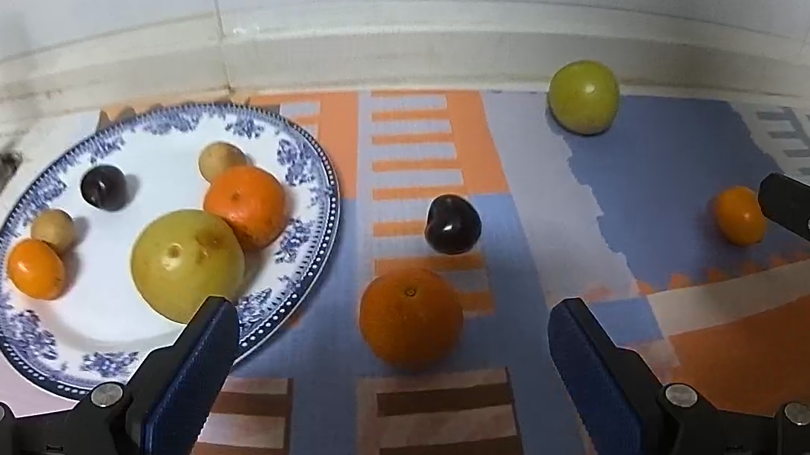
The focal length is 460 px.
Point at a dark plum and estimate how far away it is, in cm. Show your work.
Location: (453, 224)
Endpoints: (453, 194), (453, 255)
Apparent span = 255 − 194 = 61 px
Actual span ≈ 2.9 cm
Distance = focal length × actual span ÷ apparent span = 460 × 2.9 ÷ 61 = 21.9 cm
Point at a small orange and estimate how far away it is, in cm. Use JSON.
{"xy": [738, 214], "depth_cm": 20.3}
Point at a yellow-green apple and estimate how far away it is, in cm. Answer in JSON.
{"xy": [188, 262], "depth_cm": 15.9}
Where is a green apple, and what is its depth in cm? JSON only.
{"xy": [584, 95], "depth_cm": 26.8}
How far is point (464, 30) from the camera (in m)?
0.324
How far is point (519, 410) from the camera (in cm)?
15.7
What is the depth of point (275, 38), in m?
0.321
